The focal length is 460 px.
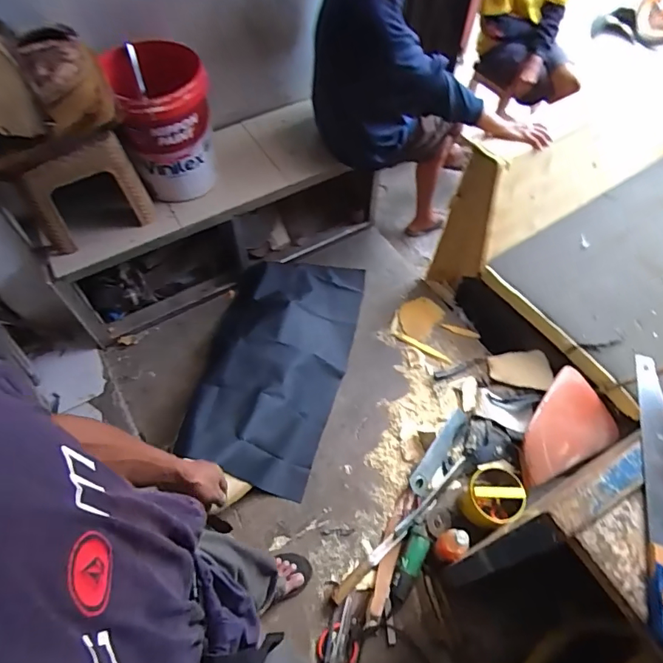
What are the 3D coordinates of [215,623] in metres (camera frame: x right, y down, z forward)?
(-0.125, 0.316, 0.502)

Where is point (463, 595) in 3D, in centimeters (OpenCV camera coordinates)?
(36.0, 72.0, 126.4)

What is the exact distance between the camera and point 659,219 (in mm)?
1786

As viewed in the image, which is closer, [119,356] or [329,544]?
[329,544]

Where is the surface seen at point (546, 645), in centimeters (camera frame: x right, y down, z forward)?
(50.9, 74.5, 110.1)

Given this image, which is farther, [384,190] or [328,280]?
[384,190]

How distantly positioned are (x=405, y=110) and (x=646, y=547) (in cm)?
122.6

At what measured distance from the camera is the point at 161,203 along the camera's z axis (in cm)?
142.9

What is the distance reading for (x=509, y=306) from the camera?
1.614 m

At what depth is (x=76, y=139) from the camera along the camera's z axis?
3.561ft

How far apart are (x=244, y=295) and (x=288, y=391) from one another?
424 mm

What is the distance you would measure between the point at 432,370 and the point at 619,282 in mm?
704

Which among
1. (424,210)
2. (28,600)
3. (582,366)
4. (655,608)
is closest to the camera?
(28,600)

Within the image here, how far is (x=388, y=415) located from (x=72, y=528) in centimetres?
133.9

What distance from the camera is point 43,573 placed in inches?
8.88

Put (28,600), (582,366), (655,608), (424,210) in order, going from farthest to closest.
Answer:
(424,210) → (582,366) → (655,608) → (28,600)

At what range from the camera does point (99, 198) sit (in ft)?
4.338

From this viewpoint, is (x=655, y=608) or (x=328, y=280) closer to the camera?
(x=655, y=608)

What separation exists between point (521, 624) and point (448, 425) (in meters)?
0.559

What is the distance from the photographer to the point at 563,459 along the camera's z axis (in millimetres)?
1333

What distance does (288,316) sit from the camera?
1639 mm

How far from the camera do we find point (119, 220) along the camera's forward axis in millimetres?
1398

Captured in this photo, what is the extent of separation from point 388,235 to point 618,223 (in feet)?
3.023
